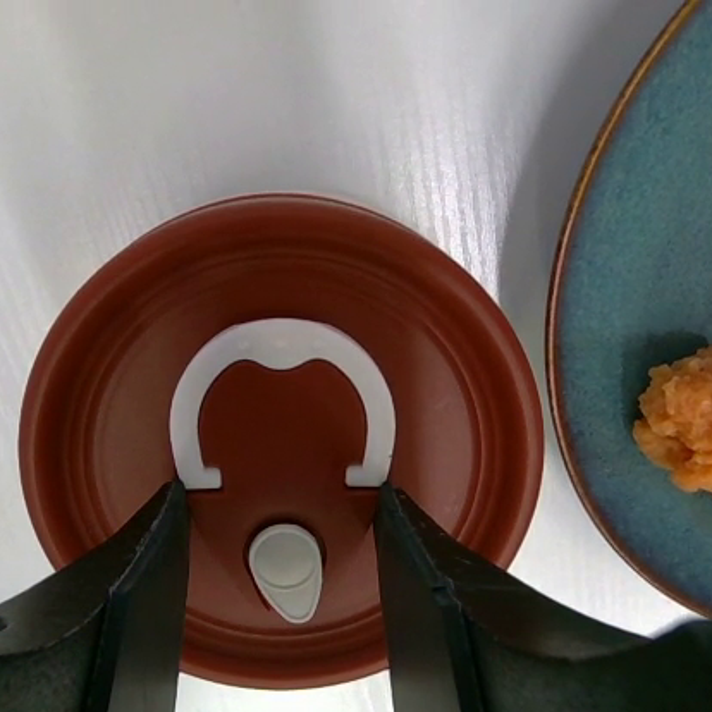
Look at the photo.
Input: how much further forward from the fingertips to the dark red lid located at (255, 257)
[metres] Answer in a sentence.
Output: In the pointing direction, the distance still to close between the jaws and the dark red lid located at (255, 257) is 0.030 m.
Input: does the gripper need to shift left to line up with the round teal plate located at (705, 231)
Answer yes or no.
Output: No.
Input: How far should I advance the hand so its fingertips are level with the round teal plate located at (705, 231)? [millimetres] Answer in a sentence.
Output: Depth-wise, along the approach, the round teal plate located at (705, 231) lies in front of the fingers by 70 mm.
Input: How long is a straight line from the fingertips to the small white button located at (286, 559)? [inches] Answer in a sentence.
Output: From the fingertips, the distance to the small white button located at (286, 559) comes to 0.5 in.
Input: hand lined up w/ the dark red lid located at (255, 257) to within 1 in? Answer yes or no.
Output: No.
